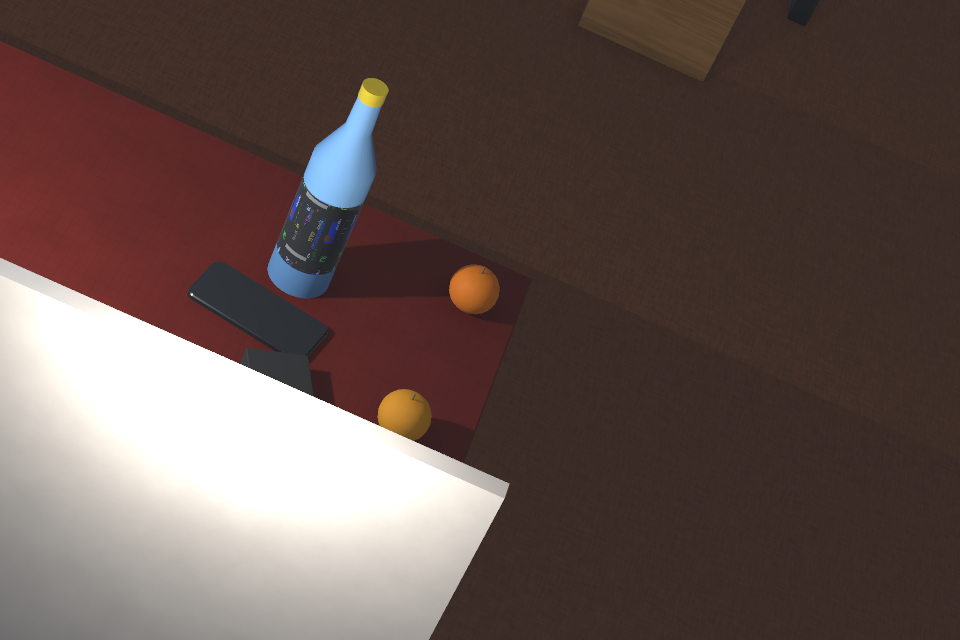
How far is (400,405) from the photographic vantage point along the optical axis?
2.73 m

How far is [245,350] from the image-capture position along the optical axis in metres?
2.75

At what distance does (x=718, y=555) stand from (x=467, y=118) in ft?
3.34

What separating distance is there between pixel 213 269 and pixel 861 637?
58.22 inches

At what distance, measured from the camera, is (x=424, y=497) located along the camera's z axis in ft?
7.19

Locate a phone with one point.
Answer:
(257, 310)

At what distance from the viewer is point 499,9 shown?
15.502 ft

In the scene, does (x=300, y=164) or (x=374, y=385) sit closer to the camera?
(x=374, y=385)

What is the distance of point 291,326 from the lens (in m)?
2.82

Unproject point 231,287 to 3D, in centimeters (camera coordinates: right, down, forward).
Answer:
(-28.9, -3.8, 283.4)

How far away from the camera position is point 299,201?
279.9cm

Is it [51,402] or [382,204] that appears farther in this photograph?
[382,204]

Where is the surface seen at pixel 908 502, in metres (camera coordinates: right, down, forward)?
(0.725, 0.309, 4.126)

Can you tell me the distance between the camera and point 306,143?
424.5cm

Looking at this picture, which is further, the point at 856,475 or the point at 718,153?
the point at 718,153

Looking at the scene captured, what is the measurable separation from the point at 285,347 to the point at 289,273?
103 millimetres

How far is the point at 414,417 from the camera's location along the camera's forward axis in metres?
2.73

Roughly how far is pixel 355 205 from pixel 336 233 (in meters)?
0.04
